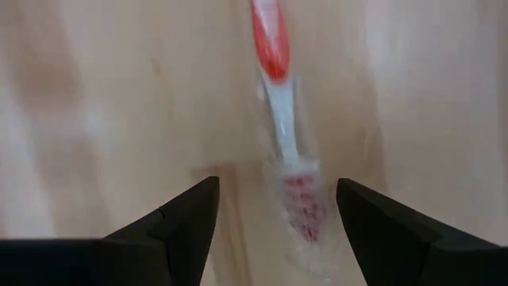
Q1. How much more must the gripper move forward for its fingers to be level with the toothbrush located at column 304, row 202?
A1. 0.2 inches.

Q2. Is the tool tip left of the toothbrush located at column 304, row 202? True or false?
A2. True.

